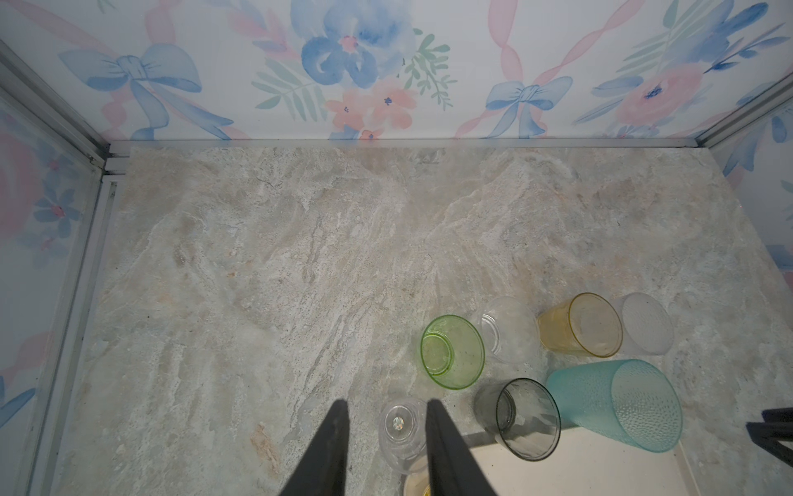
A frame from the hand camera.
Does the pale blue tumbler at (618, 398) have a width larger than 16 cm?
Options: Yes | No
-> No
